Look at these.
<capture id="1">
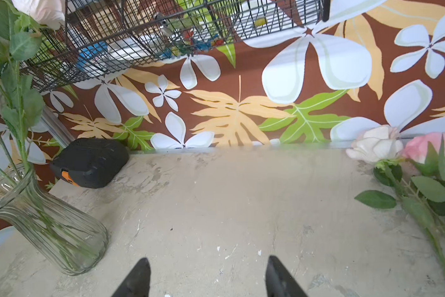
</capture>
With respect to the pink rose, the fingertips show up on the right side of the frame.
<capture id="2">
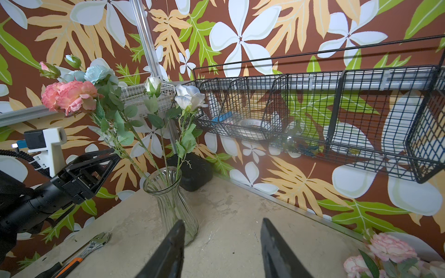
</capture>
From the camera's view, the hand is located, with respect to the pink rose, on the left.
